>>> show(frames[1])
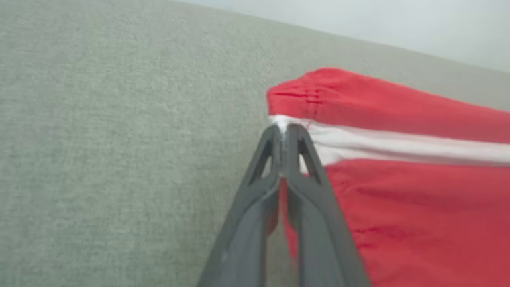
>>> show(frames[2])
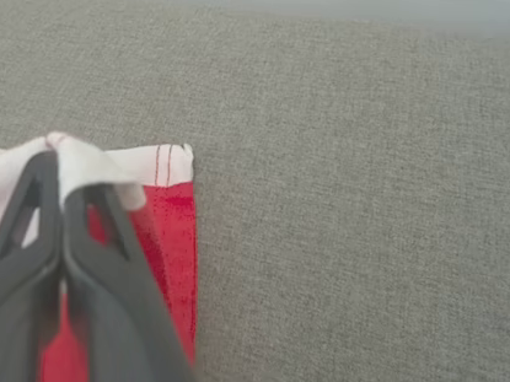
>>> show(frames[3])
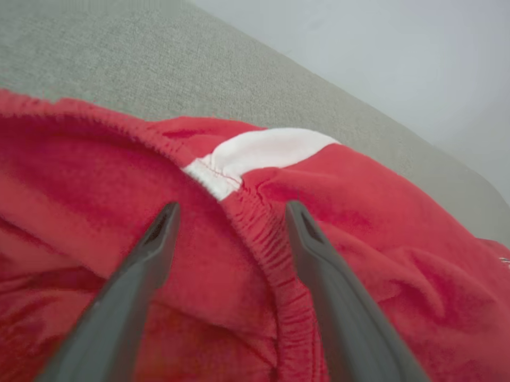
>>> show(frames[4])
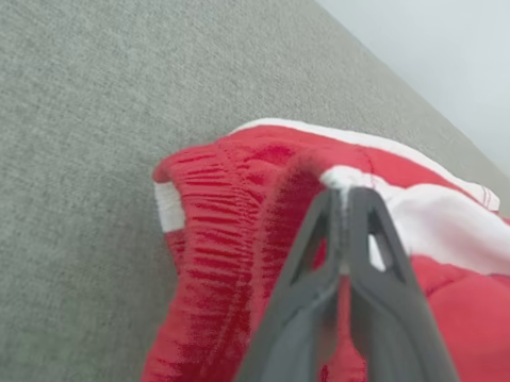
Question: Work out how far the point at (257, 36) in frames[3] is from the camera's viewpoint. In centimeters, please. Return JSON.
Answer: {"answer_cm": 43.0}

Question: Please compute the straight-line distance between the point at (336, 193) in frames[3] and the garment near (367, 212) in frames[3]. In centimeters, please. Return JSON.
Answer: {"answer_cm": 1.9}

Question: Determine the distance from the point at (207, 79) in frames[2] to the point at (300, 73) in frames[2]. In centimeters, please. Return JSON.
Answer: {"answer_cm": 4.6}

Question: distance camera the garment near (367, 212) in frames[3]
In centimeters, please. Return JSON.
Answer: {"answer_cm": 13.6}

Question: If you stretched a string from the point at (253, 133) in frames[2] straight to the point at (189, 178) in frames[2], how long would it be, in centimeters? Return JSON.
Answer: {"answer_cm": 4.1}

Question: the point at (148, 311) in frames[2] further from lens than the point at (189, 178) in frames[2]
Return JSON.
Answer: {"answer": false}

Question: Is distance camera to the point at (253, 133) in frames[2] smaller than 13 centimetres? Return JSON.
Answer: {"answer": false}

